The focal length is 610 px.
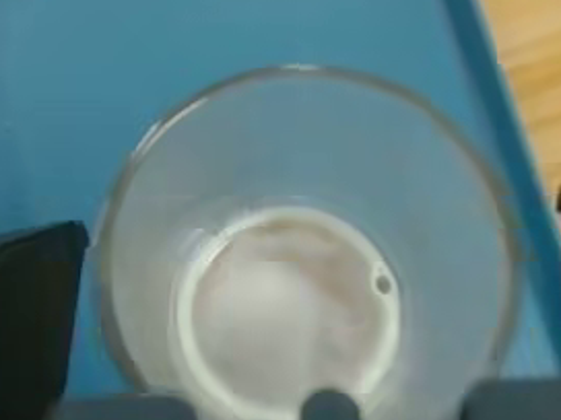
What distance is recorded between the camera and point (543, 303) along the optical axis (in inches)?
7.27

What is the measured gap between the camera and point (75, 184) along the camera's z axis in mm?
187

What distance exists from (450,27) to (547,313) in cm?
10.0

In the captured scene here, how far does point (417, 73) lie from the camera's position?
0.672 feet

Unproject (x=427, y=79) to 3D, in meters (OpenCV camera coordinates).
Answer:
(0.049, -0.043, 0.204)

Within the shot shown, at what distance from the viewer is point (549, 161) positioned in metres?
0.200

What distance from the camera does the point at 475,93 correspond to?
0.668 ft

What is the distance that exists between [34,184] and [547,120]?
16.5 centimetres

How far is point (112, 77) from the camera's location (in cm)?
19.8

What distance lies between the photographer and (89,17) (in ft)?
0.666

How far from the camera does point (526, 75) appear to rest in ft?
0.686

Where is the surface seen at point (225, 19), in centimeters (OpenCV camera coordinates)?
(-1.7, -6.1, 20.6)

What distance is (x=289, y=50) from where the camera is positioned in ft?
0.669

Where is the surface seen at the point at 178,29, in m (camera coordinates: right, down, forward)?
(-0.032, -0.057, 0.204)
